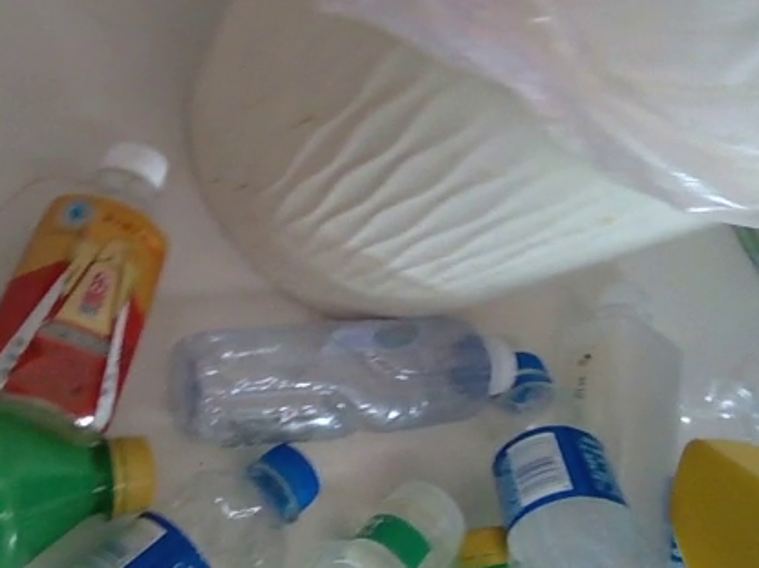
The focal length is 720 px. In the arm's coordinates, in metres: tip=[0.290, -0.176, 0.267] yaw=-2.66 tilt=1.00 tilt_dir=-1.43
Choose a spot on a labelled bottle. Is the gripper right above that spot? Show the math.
Labelled bottle: at (52, 358)
Where the gripper would land: (49, 538)
Gap right in the image ≈ -0.011 m
Gap up in the image ≈ 0.062 m
Image right, in the arm's axes = (cos(yaw), sin(yaw)) = (cos(-2.66), sin(-2.66)) = (-0.886, -0.463)
Image up, in the arm's axes = (-sin(yaw), cos(yaw)) = (0.463, -0.886)
Move = gap right × image right + gap up × image up = -0.011 × (-0.886, -0.463) + 0.062 × (0.463, -0.886) = (0.038, -0.050) m
New position = tip + move = (0.290, -0.176) + (0.038, -0.050) = (0.328, -0.226) m
Length of the move = √(0.038² + (-0.050)²) = 0.063 m
Lined up (within 0.02 m)? 0.063 ≥ 0.02, so no
